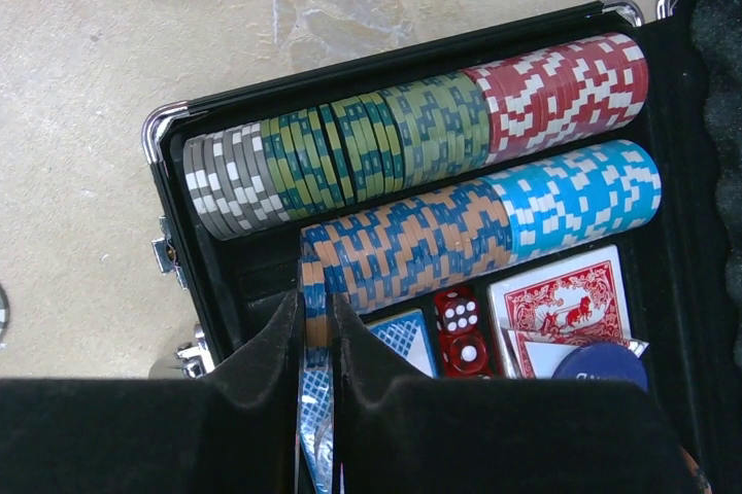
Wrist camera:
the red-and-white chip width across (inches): 1.5
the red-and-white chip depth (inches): 6.6
